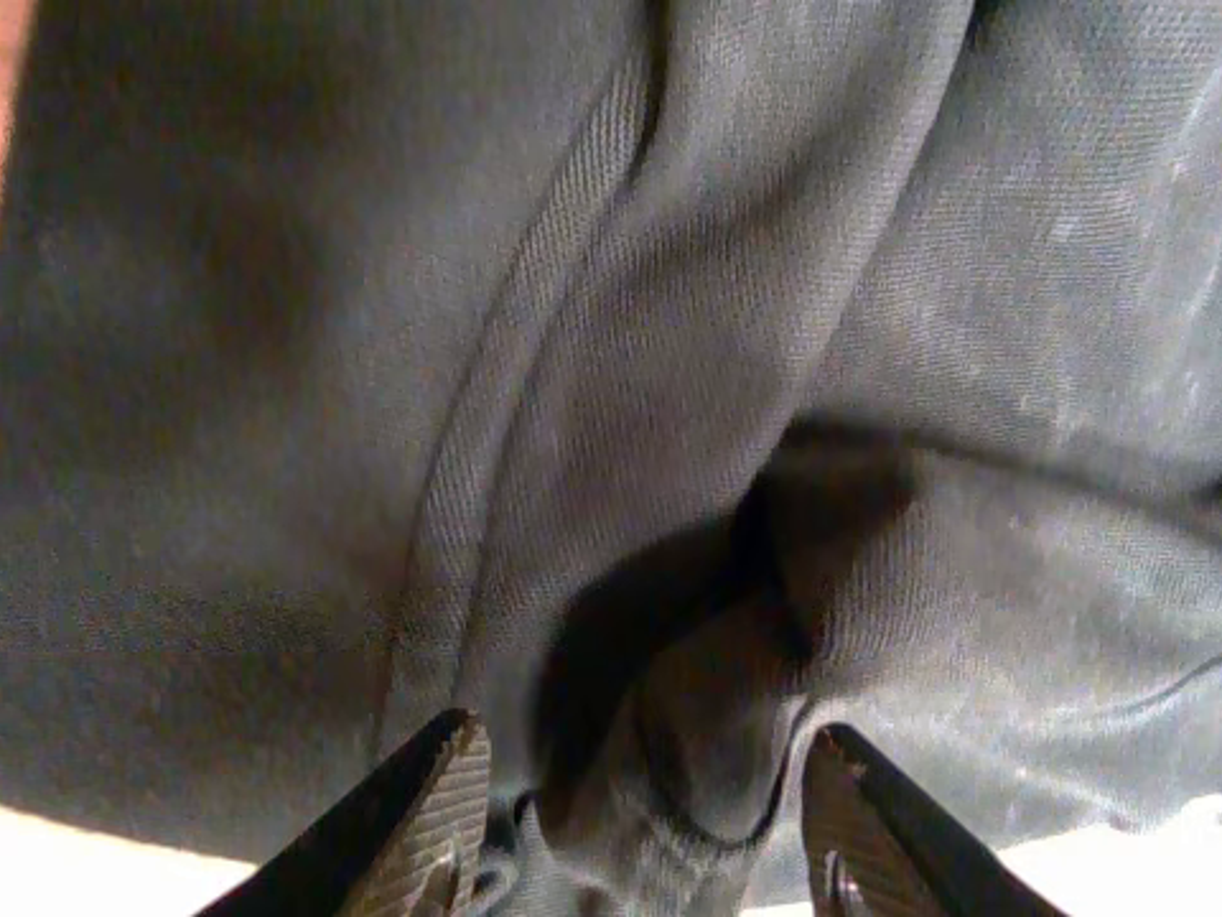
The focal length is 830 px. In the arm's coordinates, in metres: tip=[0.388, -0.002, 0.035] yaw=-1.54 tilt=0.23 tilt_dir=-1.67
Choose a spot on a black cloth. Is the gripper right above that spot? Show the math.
Black cloth: pixel (681, 378)
Spot straight below the gripper: (597, 584)
Error right in the image ~ 0.012 m
Error up in the image ~ 0.032 m
Image right, in the arm's axes = (cos(yaw), sin(yaw)) = (cos(-1.54), sin(-1.54)) = (0.031, -1.000)
Image up, in the arm's axes = (-sin(yaw), cos(yaw)) = (1.000, 0.031)
Move = error right * image right + error up * image up = 0.012 * (0.031, -1.000) + 0.032 * (1.000, 0.031) = (0.032, -0.011) m
New position = tip + move = (0.388, -0.002) + (0.032, -0.011) = (0.420, -0.013) m
Length of the move = sqrt(0.032**2 + (-0.011)**2) = 0.034 m
Lined up (within 0.02 m)? 0.034 >= 0.02, so no
